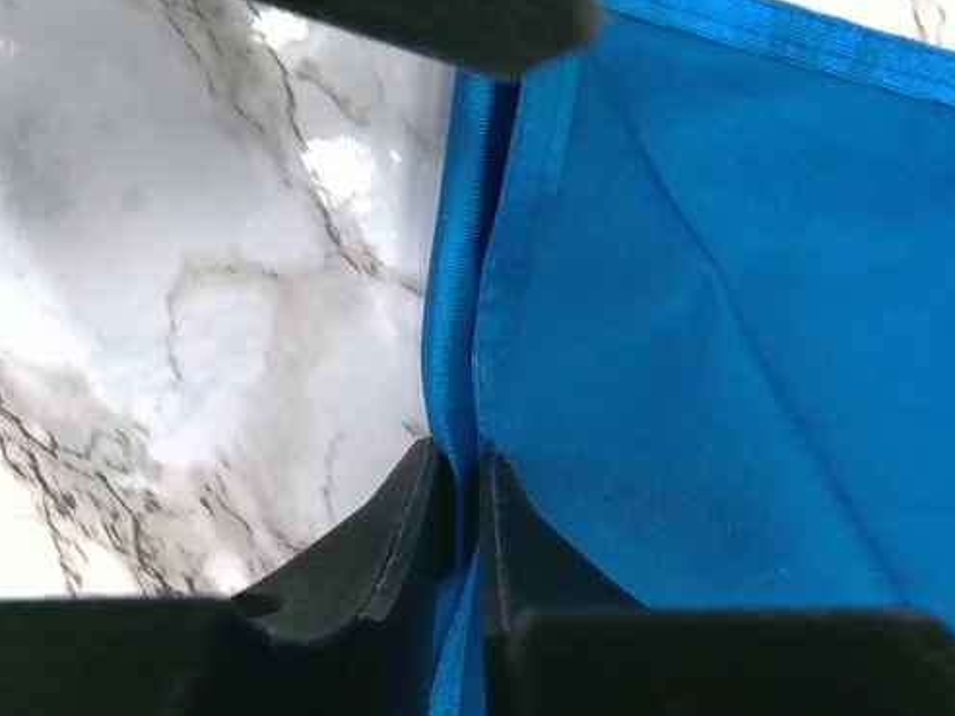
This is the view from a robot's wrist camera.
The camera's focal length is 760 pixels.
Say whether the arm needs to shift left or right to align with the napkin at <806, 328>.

right

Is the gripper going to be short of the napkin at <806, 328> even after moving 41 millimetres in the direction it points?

no

